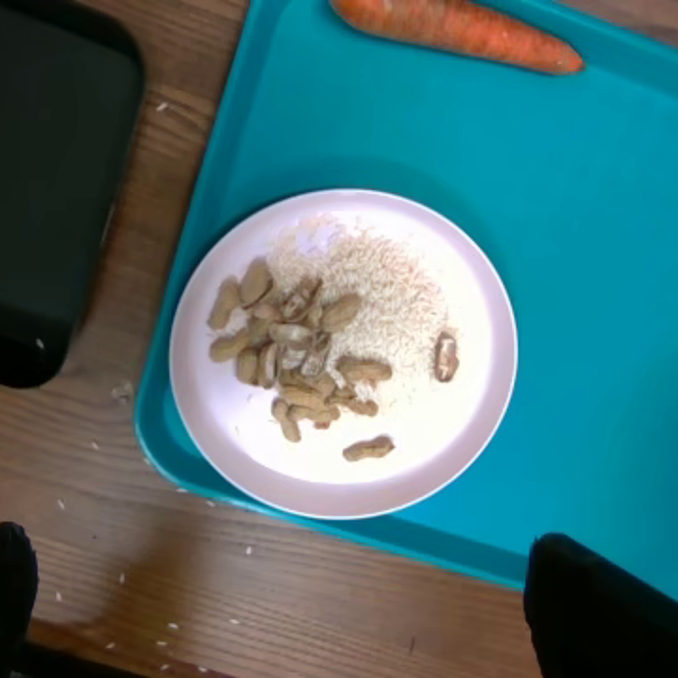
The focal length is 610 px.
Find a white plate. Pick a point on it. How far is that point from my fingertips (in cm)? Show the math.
Where the fingertips would meet: pixel (277, 557), depth ≈ 9.5 cm
White plate: pixel (315, 490), depth ≈ 36.2 cm
Forward = object depth - fingertip depth = 36.2 - 9.5 = 26.7 cm
Right of the fingertips ≈ 2.0 cm
Down from the fingertips ≈ 5.5 cm
Distance = sqrt(forward^2 + right^2 + down^2) = sqrt(26.7^2 + 2.0^2 + 5.5^2) = 27.3 cm
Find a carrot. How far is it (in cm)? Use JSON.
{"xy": [458, 27], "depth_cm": 28.1}
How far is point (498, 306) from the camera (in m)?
0.33
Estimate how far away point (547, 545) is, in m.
0.09
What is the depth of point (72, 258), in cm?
33.4
